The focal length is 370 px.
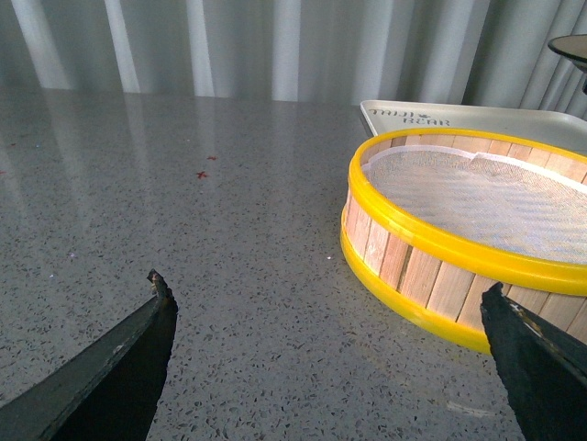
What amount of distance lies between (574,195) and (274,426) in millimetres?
323

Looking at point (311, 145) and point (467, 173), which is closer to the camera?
point (467, 173)

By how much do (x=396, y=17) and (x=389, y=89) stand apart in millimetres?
120

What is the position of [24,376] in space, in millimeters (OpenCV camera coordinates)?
(-142, 79, 192)

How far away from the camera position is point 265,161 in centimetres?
44.9

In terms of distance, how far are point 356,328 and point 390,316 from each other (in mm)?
27

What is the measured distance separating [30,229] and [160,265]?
12.7cm

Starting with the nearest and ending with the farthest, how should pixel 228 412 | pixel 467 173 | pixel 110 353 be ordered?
pixel 110 353, pixel 228 412, pixel 467 173

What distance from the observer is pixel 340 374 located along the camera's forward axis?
0.662ft

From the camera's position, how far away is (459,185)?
1.135 feet

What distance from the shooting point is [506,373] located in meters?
0.089

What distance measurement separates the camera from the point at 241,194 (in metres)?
0.373

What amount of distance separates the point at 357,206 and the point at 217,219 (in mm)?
135

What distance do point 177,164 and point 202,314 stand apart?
0.798ft

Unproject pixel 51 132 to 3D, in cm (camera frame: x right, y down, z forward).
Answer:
(-33.1, -12.8, 49.7)

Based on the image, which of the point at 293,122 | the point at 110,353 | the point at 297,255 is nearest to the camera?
the point at 110,353

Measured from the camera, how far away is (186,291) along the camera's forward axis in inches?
9.86

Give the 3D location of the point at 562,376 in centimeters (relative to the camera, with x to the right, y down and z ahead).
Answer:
(5.4, 3.0, 7.3)

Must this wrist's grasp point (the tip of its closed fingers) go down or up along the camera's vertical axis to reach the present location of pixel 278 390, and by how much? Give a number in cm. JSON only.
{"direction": "down", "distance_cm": 6.5}

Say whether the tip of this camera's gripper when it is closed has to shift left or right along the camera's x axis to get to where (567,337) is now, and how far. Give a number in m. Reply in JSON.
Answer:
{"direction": "right", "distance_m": 0.050}

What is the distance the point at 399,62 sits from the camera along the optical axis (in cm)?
66.8

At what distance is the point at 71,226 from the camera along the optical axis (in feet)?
1.018

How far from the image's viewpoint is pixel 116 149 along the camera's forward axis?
458 mm

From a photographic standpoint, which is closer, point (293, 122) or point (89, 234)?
point (89, 234)

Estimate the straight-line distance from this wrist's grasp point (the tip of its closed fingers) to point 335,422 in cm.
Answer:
10.8

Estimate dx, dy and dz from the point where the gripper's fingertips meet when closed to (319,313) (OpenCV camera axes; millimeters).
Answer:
(9, 36, 138)
